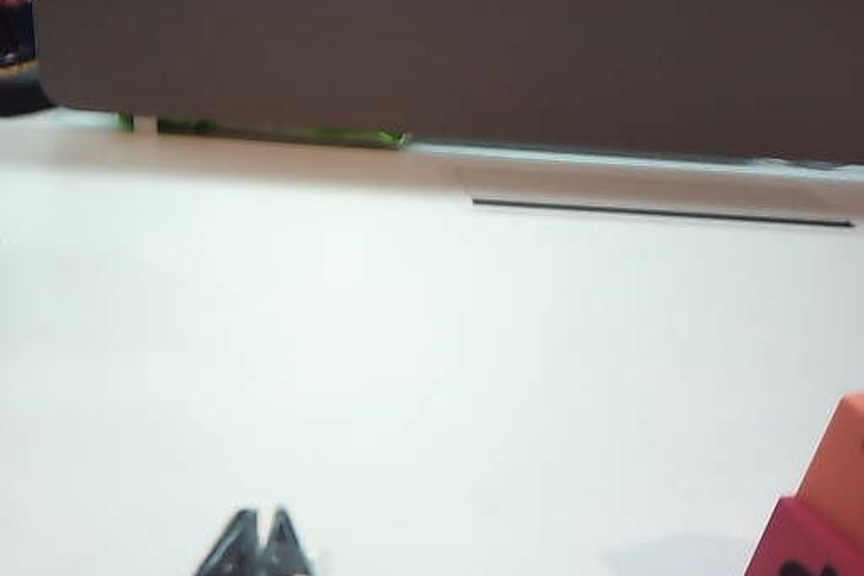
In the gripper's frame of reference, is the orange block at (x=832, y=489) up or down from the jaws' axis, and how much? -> down by 147 mm
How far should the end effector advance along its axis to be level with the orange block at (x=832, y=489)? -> 145 mm
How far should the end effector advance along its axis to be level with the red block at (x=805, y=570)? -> 133 mm
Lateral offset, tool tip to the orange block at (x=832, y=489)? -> right by 195 mm
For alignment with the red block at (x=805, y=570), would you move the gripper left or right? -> right
